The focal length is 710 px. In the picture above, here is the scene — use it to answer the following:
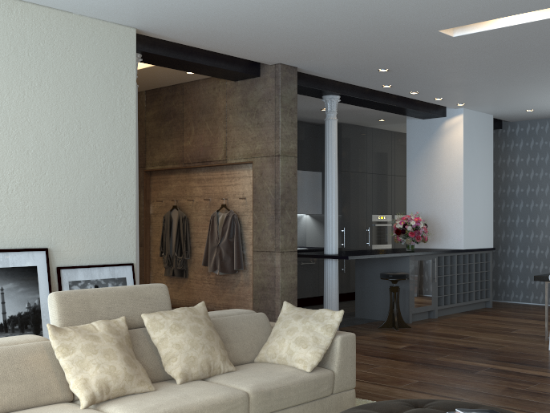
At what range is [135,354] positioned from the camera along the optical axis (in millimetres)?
4175

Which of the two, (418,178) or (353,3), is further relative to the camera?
(418,178)

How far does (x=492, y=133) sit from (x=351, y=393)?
723 cm

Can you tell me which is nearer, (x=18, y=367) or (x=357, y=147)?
(x=18, y=367)

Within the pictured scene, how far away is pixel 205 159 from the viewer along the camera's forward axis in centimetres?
827

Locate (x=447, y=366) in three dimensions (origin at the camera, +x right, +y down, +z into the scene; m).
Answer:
(1.60, 1.48, 6.50)

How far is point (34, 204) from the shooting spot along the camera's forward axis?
5498 millimetres

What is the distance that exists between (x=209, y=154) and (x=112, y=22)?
2.46m

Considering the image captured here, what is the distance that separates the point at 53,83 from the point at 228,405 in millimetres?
3047

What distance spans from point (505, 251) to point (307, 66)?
228 inches

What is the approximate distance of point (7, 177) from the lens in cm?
536

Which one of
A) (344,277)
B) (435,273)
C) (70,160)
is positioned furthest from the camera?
(344,277)

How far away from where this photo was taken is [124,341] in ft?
13.3

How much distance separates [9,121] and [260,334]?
2.45 meters

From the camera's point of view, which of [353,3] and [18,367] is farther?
[353,3]

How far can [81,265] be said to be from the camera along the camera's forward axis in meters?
5.77

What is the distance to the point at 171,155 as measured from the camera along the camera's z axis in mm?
8710

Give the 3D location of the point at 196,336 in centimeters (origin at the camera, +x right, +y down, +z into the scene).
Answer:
(-47, 79, 433)

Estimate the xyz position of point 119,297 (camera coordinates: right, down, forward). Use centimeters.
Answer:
(-92, 55, 429)

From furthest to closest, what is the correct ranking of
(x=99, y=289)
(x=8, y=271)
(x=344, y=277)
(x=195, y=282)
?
1. (x=344, y=277)
2. (x=195, y=282)
3. (x=8, y=271)
4. (x=99, y=289)

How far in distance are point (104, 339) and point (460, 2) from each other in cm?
355

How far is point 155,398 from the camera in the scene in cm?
382

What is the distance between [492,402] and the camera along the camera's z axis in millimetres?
5169
